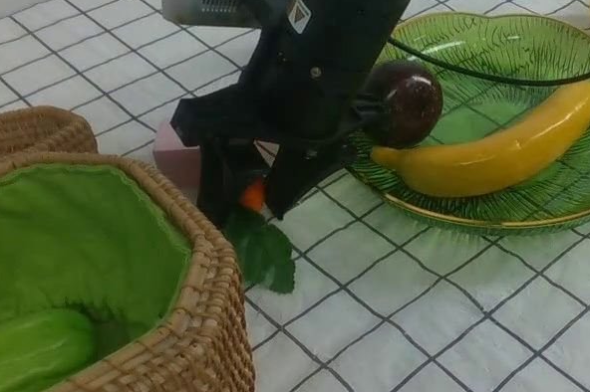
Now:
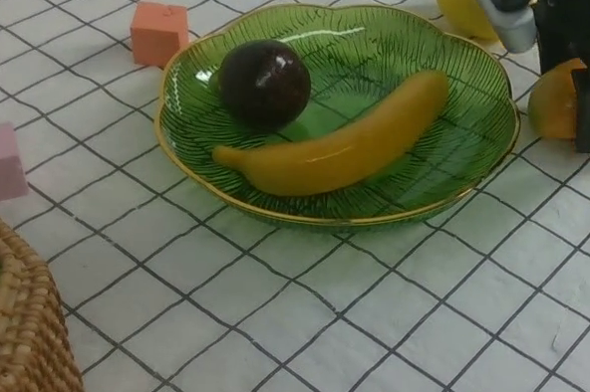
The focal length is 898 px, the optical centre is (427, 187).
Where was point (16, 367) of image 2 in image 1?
[204, 339]
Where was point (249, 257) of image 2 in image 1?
[402, 252]
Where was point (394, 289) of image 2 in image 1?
[541, 292]
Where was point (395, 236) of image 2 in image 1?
[543, 241]
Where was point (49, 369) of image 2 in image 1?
[230, 344]
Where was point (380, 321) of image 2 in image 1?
[526, 324]
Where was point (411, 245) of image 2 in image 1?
[558, 251]
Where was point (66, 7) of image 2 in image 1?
hidden
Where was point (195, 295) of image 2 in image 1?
[352, 286]
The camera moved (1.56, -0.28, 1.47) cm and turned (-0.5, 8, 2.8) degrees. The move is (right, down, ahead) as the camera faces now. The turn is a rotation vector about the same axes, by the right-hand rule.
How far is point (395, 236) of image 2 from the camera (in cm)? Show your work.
Match in image 1: (543, 241)
Lens distortion: small
Without the rotation = (543, 241) rotated by (0.5, -8, -2.8) degrees = (419, 230)
Disparity in x = 419 - 395 = 24 px
Pixels from centre = 419 - 427 = -8 px
Depth = (focal length * move right - pixels from centre * move ahead) / disparity = (898 * 1.56 - (-8) * 1.47) / 24 = (1400.88 - (-11.76)) / 24 = 1412.64 / 24 = 58.9 cm
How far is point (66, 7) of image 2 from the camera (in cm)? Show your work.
Match in image 1: hidden, so can't triangulate
Depth by eye: about 77.6 cm
